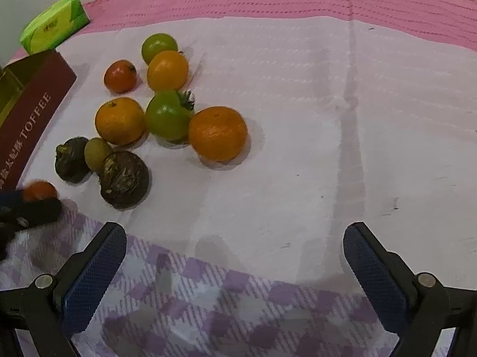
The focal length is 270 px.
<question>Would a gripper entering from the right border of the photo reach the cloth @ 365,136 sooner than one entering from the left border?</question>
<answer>yes</answer>
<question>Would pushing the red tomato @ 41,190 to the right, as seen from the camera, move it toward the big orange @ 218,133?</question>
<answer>yes</answer>
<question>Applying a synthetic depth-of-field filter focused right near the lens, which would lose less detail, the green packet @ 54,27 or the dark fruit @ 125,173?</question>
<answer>the dark fruit</answer>
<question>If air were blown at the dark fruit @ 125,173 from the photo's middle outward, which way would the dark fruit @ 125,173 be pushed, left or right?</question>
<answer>left</answer>
